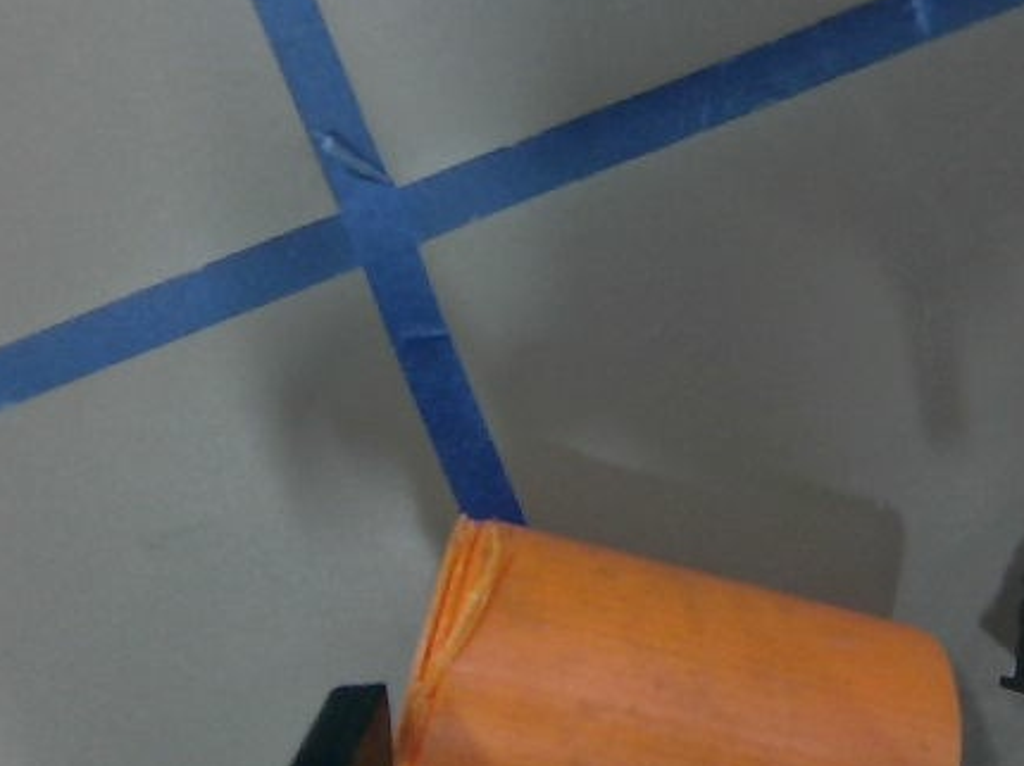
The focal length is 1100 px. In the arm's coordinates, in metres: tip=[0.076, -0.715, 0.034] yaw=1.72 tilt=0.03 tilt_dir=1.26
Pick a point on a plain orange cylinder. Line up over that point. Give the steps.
Plain orange cylinder: pixel (687, 719)
Going straight down, the gripper lands at: (717, 700)
Gap right in the picture ≈ -0.004 m
Gap up in the picture ≈ -0.002 m
Picture right, in the arm's axes = (cos(yaw), sin(yaw)) = (cos(1.72), sin(1.72)) = (-0.149, 0.989)
Picture up, in the arm's axes = (-sin(yaw), cos(yaw)) = (-0.989, -0.149)
Move = gap right × picture right + gap up × picture up = -0.004 × (-0.149, 0.989) + (-0.002) × (-0.989, -0.149) = (0.003, -0.004) m
Goal = tip + move = (0.076, -0.715) + (0.003, -0.004) = (0.079, -0.719) m
Length of the move = √(0.003² + (-0.004)²) = 0.005 m
Lined up before the move (within 0.02 m)? 0.005 < 0.02, so yes
